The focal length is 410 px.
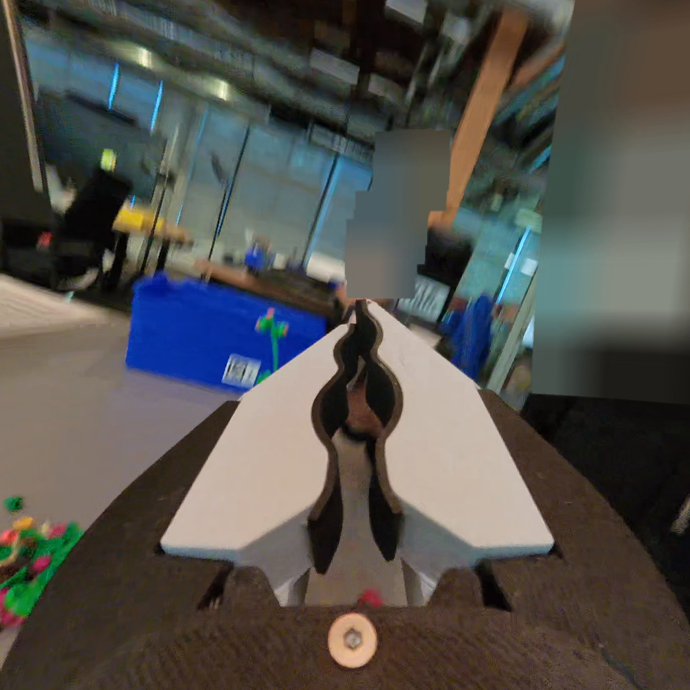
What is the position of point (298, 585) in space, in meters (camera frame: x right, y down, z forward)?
(-0.027, 0.145, 0.242)

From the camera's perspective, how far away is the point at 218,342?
52.3 cm

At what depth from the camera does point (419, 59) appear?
3863 mm

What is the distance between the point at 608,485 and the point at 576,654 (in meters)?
0.313

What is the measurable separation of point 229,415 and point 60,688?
0.049 metres

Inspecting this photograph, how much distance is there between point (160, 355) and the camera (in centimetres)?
51.5

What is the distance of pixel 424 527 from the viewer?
0.067 meters

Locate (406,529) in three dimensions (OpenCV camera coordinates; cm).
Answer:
(1.1, 3.2, 6.9)

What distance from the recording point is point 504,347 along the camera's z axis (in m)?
4.077

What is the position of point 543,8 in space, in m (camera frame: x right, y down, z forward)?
(1.109, -1.851, 2.323)

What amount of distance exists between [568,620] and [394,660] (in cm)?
2.5

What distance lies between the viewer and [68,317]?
624 mm

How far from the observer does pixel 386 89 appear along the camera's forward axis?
4.300m

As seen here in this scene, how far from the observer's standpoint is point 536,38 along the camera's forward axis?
2.987 metres

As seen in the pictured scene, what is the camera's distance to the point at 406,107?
4.383 meters

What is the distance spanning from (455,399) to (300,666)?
0.062 m
